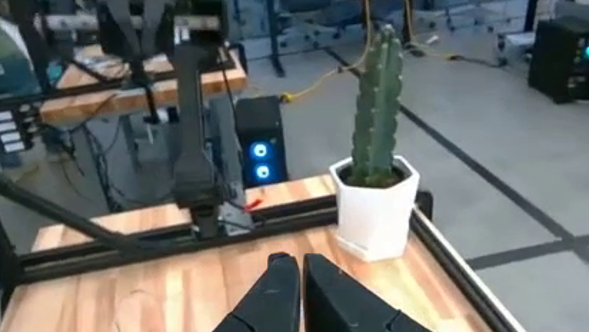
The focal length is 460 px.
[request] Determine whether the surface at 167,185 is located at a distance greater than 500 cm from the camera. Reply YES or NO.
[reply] NO
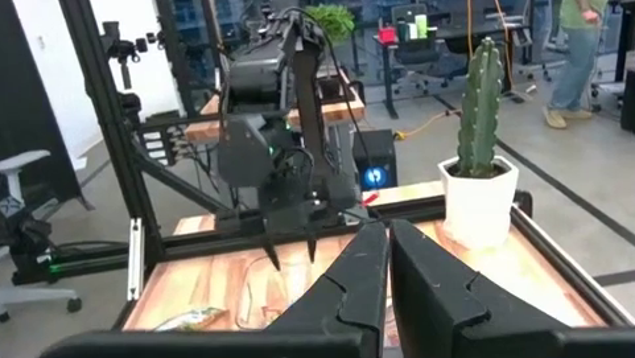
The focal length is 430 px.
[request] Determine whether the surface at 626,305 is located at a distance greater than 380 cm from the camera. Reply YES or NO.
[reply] NO
